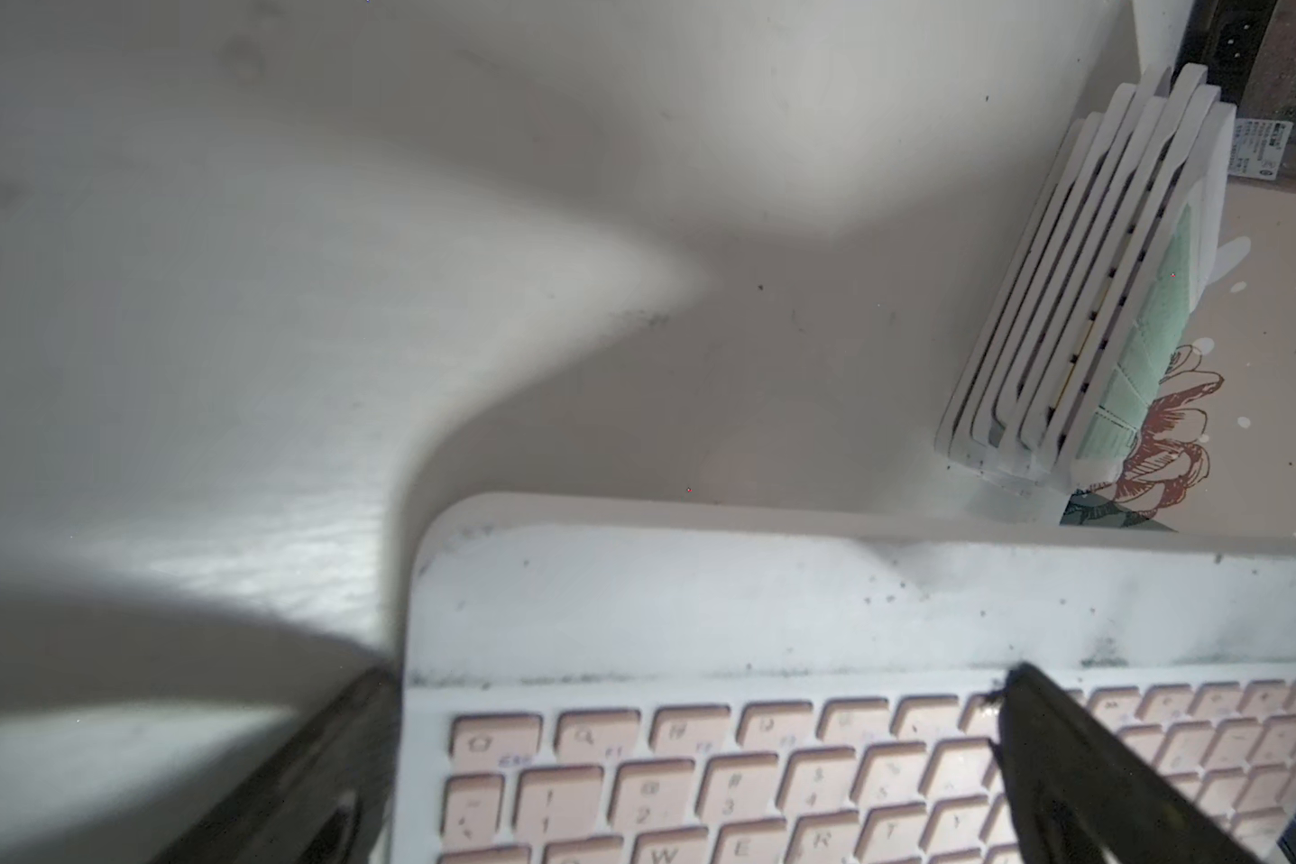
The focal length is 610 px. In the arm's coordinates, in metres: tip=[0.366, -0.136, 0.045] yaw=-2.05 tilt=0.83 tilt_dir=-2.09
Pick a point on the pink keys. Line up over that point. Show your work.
Pink keys: at (675, 811)
Spot straight below the gripper: (682, 681)
Offset right in the image ~ -0.004 m
Offset up in the image ~ -0.027 m
Image right, in the arm's axes = (cos(yaw), sin(yaw)) = (cos(-2.05), sin(-2.05)) = (-0.461, -0.887)
Image up, in the arm's axes = (-sin(yaw), cos(yaw)) = (0.887, -0.461)
Move = offset right * image right + offset up * image up = -0.004 * (-0.461, -0.887) + (-0.027) * (0.887, -0.461) = (-0.022, 0.016) m
New position = tip + move = (0.366, -0.136) + (-0.022, 0.016) = (0.344, -0.120) m
Distance to move = sqrt((-0.022)**2 + 0.016**2) = 0.027 m
Already lined up (within 0.02 m)? 0.027 >= 0.02, so no
